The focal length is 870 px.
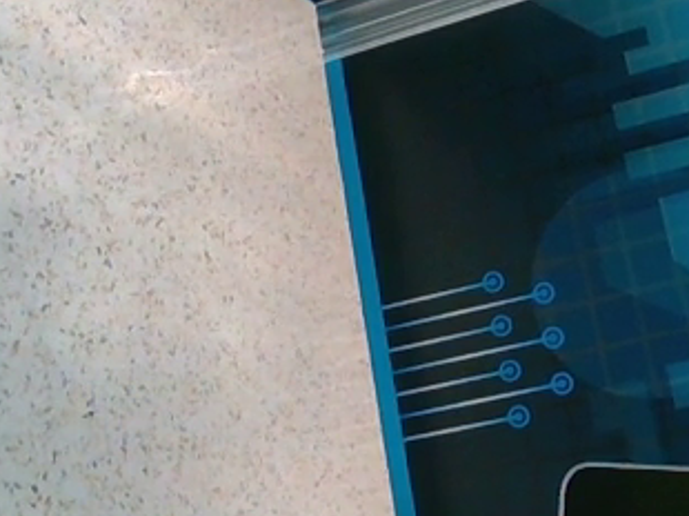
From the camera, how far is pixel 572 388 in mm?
656

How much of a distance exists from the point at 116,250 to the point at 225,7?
0.23 metres

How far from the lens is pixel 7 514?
31.2 centimetres

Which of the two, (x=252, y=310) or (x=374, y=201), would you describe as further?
(x=374, y=201)

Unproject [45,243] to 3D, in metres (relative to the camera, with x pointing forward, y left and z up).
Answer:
(0.366, 0.117, 0.005)

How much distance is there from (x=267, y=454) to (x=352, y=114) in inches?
15.23

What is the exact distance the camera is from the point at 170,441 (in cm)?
40.5

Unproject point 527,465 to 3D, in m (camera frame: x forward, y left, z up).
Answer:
(0.659, -0.143, -0.162)

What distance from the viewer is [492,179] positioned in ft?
2.35

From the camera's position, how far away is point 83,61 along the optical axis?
421 millimetres

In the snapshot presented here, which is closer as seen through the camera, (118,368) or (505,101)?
(118,368)

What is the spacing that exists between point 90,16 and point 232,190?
0.420 ft

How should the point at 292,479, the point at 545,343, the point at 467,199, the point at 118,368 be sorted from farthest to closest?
the point at 467,199
the point at 545,343
the point at 292,479
the point at 118,368

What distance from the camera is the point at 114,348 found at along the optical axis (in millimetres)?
387

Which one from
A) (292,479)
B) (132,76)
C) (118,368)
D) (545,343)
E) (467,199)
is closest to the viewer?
(118,368)

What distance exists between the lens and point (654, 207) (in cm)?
65.5

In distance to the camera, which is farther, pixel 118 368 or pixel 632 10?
pixel 632 10

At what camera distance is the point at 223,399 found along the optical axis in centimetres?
45.5

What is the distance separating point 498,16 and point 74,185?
463 mm

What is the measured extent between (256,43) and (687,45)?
0.34 m

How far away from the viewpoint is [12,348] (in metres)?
0.34

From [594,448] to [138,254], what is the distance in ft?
1.27

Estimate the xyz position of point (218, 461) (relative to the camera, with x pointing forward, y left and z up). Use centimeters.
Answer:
(43.6, 6.0, -10.0)
